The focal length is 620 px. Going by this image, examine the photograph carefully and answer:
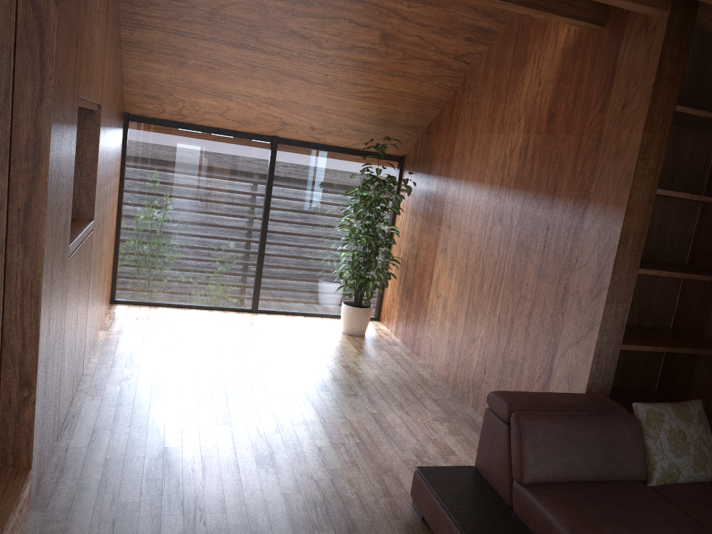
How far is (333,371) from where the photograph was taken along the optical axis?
4.30 meters

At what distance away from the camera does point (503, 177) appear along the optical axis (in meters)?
3.90

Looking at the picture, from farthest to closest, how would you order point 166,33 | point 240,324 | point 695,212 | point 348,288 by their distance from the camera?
point 348,288
point 240,324
point 166,33
point 695,212

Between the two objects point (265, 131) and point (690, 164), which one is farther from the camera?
point (265, 131)

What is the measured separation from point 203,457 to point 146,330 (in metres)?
1.95

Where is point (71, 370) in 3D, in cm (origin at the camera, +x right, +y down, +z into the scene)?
(-150, 51, 315)

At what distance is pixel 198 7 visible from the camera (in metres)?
3.82

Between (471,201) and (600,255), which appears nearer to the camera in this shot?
(600,255)

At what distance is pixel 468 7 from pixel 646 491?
2.94 metres

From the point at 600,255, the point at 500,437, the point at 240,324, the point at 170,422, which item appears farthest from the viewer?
the point at 240,324

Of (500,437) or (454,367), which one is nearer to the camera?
(500,437)

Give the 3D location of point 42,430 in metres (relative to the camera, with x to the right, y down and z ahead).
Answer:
(-1.28, 0.63, 2.45)

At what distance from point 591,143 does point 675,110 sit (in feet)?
1.36

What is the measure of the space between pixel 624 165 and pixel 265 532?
224 cm

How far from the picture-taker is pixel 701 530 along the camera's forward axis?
2.30m

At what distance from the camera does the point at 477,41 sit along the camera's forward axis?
417 cm

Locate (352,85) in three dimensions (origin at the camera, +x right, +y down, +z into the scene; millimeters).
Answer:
(-104, -1379, 4602)

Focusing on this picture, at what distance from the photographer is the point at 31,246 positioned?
2133 mm

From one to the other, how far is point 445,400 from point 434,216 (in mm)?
1499

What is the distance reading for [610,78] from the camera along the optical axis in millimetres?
3001

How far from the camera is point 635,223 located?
2.85 m

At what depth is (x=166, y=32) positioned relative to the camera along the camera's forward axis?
4.02 m

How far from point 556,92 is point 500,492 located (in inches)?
84.8
